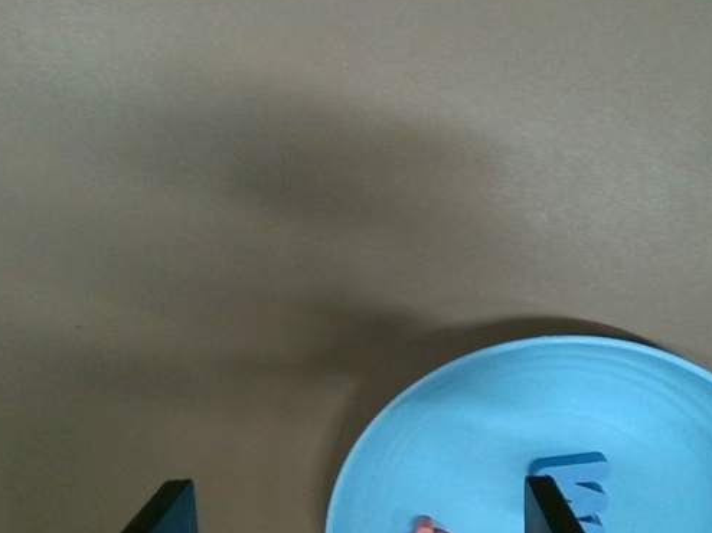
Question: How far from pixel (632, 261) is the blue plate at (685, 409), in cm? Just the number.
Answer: 6.4

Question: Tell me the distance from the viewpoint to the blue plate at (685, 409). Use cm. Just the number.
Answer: 21.3

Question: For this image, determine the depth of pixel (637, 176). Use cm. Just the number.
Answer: 21.0

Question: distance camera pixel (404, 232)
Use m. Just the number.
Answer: 0.230

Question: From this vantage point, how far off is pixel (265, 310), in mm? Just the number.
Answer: 247

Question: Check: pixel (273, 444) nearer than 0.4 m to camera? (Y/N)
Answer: Y

